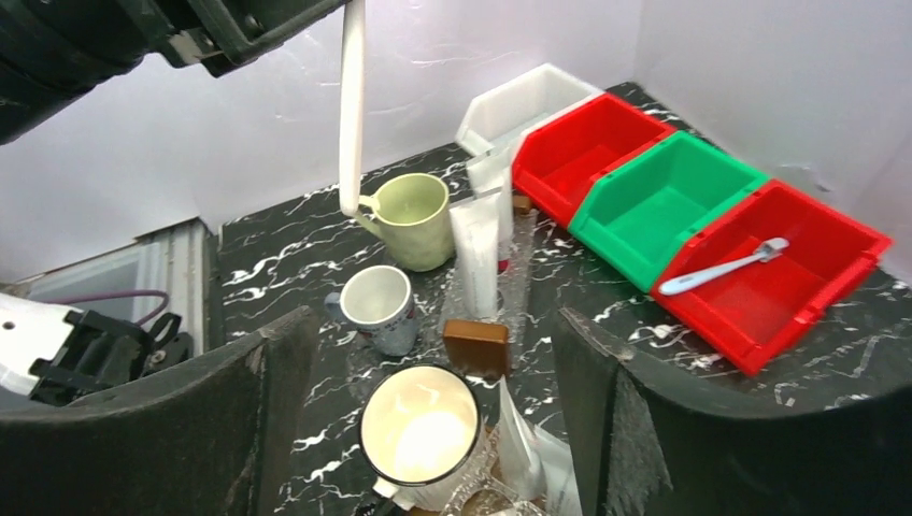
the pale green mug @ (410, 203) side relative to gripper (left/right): Left
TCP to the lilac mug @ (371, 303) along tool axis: 19 cm
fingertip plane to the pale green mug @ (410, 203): 34 cm
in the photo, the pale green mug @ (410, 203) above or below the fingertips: Above
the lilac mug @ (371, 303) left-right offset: Left by 8 cm
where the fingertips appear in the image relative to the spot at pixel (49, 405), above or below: Above
